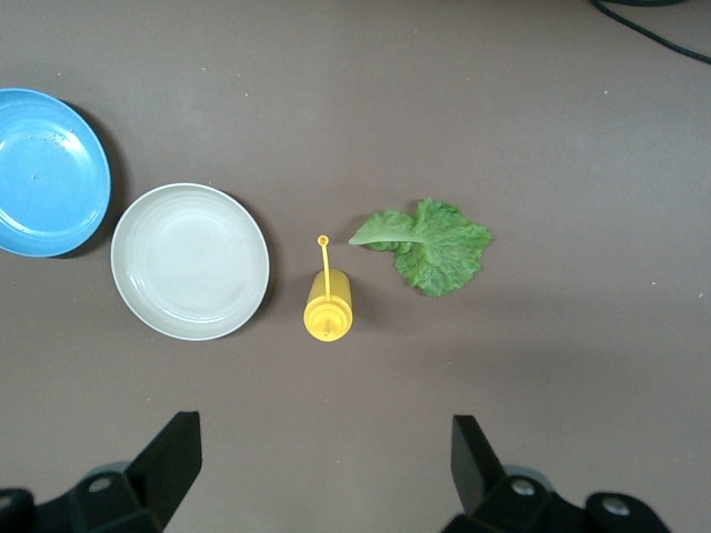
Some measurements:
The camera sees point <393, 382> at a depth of 585 mm.
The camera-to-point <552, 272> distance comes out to 553 mm.
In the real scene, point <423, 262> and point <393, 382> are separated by 173 mm, point to point.
